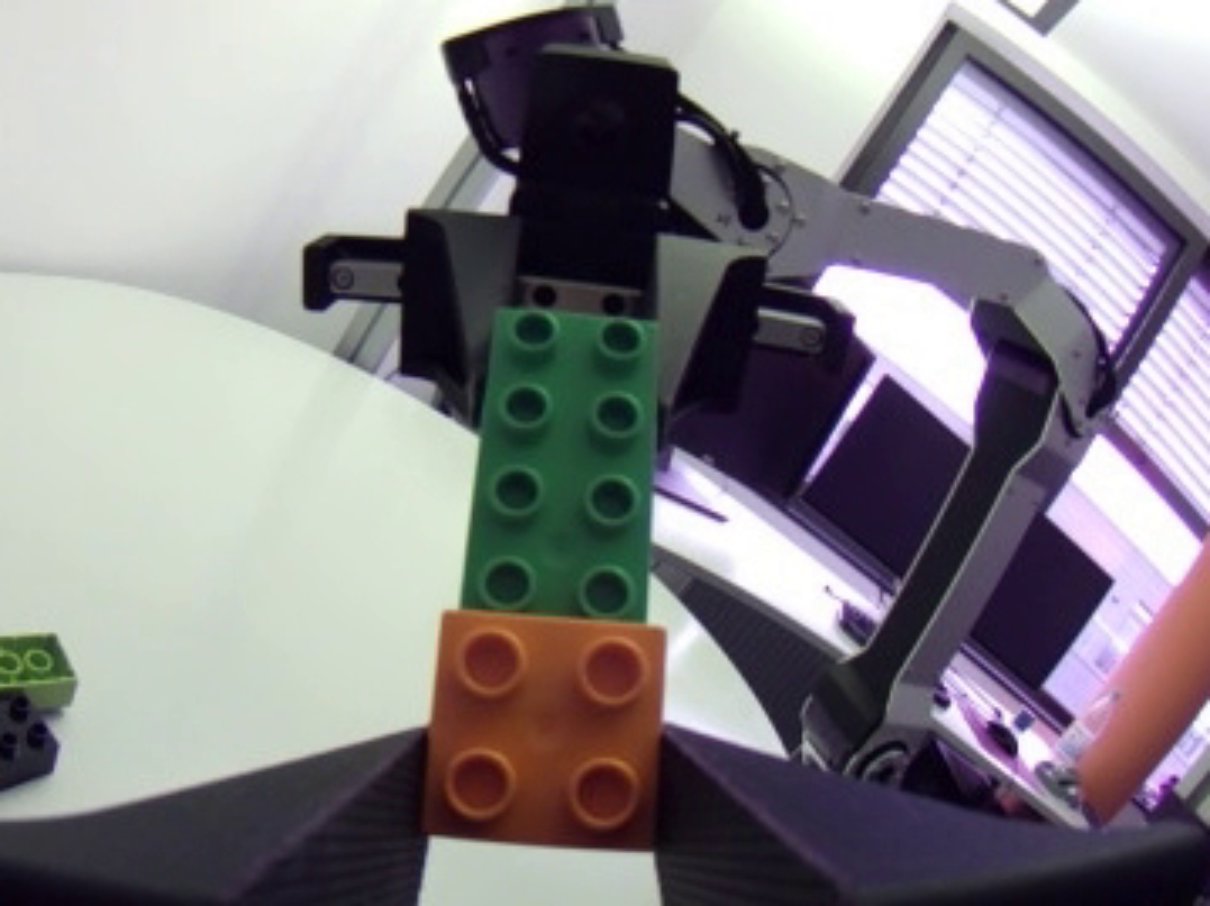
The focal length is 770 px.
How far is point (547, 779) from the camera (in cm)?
10.5
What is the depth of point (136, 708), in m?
0.335
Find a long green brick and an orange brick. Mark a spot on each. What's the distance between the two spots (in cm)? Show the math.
Long green brick: at (557, 540), depth ≈ 12.4 cm
Orange brick: at (544, 725), depth ≈ 10.6 cm
Difference in the image plane ≈ 2.6 cm
Depth difference = 12.4 − 10.6 = 1.8 cm
Total distance = √(difference in the image plane² + depth difference²) = √(2.6² + 1.8²) = 3.2 cm
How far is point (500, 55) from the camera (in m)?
0.233
